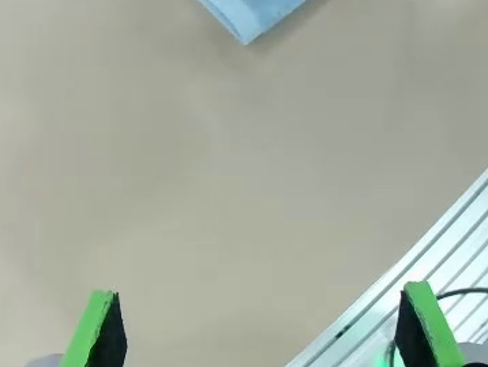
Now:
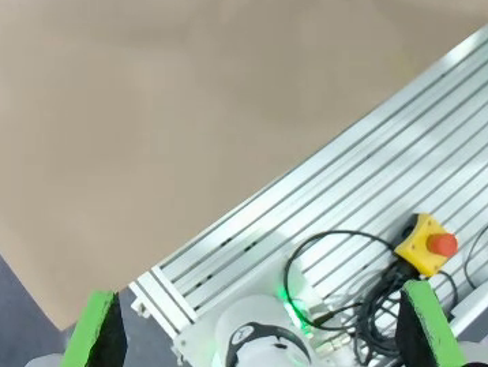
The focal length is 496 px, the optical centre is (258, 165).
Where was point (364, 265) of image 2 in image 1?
[480, 324]
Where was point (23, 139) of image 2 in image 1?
[19, 284]
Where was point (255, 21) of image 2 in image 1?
[316, 58]
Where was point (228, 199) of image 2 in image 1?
[317, 320]
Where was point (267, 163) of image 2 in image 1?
[365, 262]
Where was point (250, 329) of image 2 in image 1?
out of view
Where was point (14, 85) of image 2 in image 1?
out of view
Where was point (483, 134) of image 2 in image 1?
out of view
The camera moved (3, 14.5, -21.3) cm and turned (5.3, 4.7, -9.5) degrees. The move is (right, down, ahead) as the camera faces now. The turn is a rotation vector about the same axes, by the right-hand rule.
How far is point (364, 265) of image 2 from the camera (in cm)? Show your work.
Match in image 1: (480, 324)
Lens distortion: too large to triangulate
Depth ≈ 81.5 cm
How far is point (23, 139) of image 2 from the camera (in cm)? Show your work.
Match in image 1: (19, 284)
Lens distortion: too large to triangulate
Depth ≈ 61.6 cm
